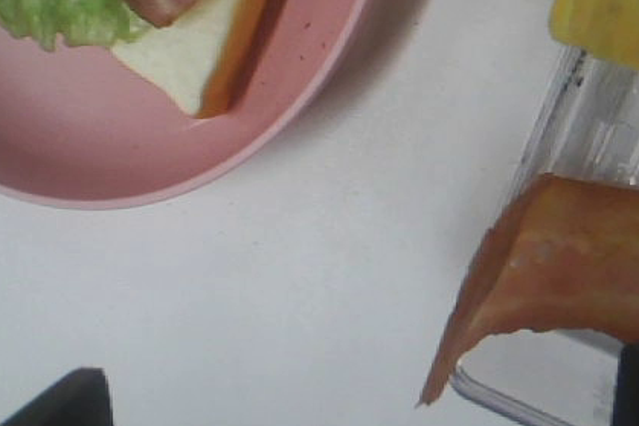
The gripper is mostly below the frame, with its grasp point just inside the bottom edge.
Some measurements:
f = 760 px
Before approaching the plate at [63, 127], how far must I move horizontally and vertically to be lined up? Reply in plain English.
Just 3.7 in to the left and 0.2 in up.
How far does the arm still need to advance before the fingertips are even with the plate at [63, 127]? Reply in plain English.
Close to 6.2 in.
